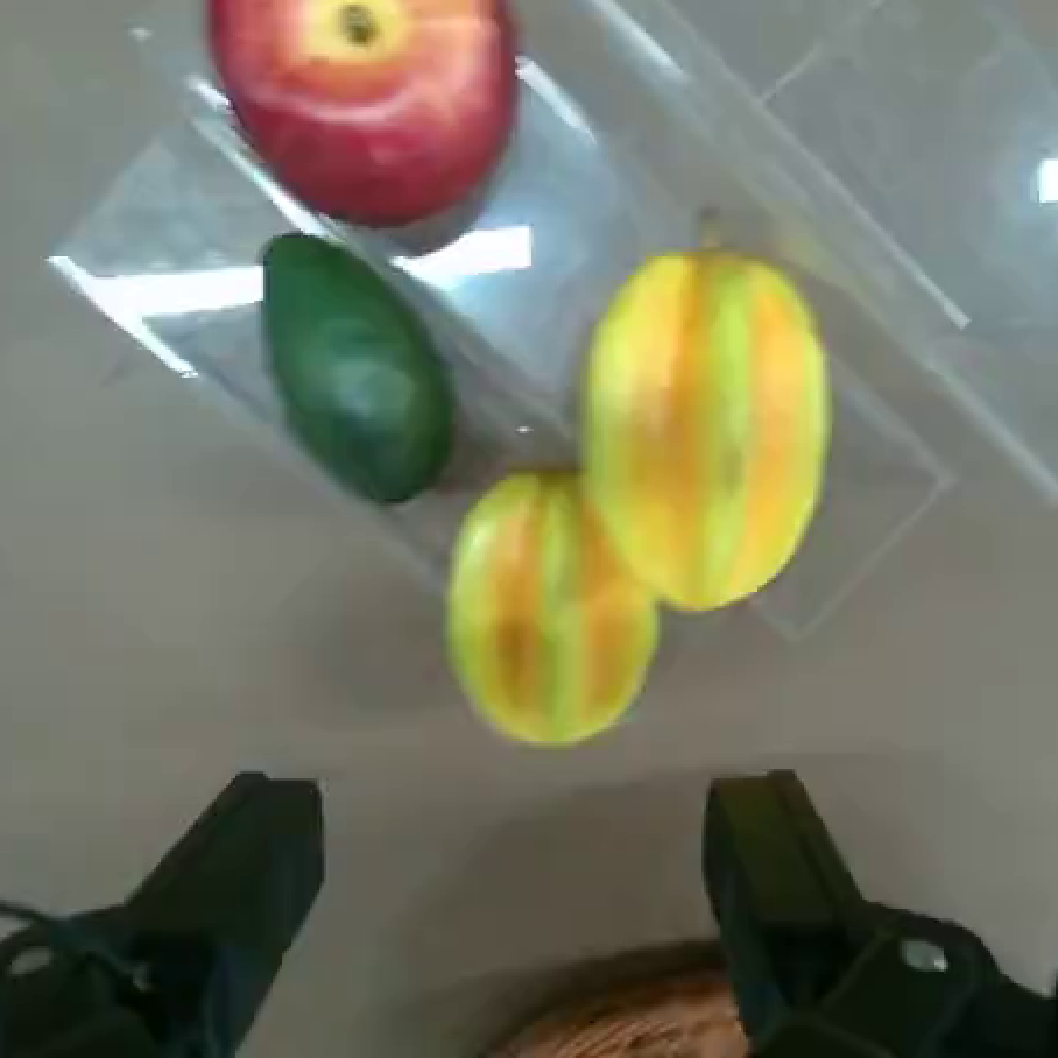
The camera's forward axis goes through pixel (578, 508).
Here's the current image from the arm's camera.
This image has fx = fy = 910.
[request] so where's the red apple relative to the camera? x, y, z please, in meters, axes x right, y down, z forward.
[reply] -0.049, -0.099, 0.206
